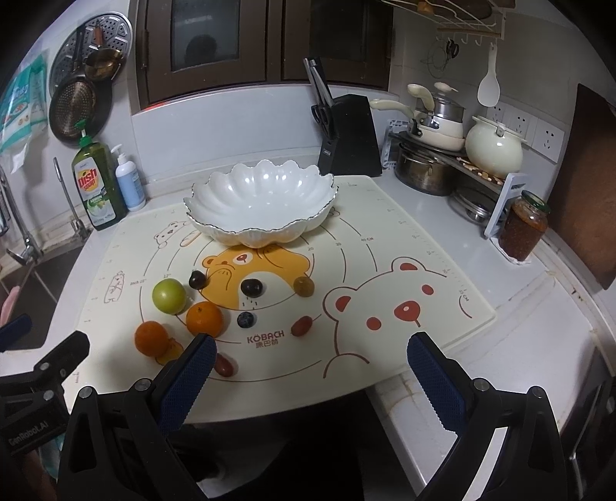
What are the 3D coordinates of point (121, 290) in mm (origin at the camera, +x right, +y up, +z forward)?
(-320, -43, 306)

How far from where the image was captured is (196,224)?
1.120ft

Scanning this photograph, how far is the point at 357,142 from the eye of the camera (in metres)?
0.537

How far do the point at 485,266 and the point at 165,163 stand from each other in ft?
2.619

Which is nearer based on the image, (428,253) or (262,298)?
(262,298)

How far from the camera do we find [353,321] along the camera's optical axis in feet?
0.954

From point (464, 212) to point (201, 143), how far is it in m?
0.720

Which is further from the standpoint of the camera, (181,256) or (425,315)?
(181,256)

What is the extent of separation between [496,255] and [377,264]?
301 mm

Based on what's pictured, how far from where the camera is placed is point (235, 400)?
0.211 meters

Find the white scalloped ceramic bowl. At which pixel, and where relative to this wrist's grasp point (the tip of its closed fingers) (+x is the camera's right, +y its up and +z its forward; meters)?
(262,200), offset (-0.107, 0.175, 0.366)

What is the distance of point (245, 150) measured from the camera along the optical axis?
22.67 inches

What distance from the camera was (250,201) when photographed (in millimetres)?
493

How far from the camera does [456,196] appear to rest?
49.0 cm

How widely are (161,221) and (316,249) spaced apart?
1.175ft

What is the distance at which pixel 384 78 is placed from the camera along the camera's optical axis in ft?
1.905

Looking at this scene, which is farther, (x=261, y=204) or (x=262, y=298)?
(x=261, y=204)

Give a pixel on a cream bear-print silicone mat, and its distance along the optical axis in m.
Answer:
(385,231), 0.436 m

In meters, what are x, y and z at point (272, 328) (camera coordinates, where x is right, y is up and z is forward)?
(-0.048, -0.077, 0.281)
